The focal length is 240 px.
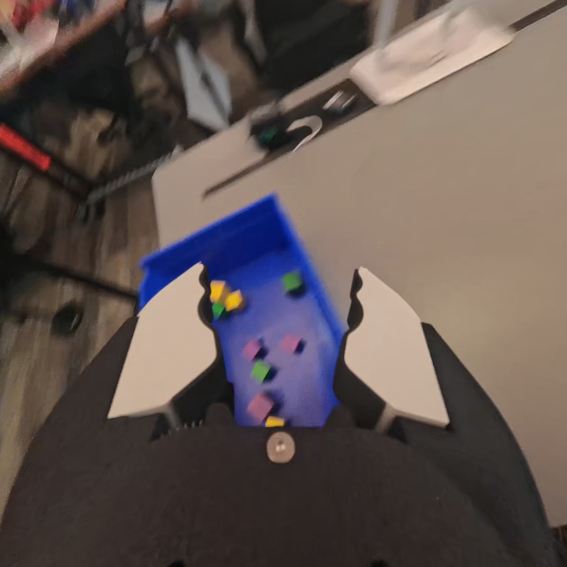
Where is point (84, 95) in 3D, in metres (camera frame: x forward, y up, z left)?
(1.722, 1.363, 1.444)

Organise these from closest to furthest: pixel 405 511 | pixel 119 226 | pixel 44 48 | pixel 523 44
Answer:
pixel 405 511 < pixel 523 44 < pixel 44 48 < pixel 119 226

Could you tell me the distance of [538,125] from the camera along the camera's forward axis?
13.39 inches

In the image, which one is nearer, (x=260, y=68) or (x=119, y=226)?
(x=260, y=68)

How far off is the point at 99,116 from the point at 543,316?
12.815 feet

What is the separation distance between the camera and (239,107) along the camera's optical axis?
1894 mm

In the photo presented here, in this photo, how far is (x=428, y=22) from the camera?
0.49 m

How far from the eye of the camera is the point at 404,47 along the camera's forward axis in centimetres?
47.6

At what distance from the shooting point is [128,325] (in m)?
0.08

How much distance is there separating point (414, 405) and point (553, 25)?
2.323ft

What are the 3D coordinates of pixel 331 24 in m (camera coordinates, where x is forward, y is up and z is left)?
(1.008, 1.097, -0.202)

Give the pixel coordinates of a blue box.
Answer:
(285,245)

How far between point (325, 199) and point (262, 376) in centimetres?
29.5

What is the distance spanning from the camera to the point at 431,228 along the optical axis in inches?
13.02

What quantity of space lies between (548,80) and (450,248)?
12.75 inches

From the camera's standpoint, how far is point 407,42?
479 mm

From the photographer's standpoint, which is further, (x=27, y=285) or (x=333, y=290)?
(x=27, y=285)

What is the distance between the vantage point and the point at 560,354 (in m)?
0.24
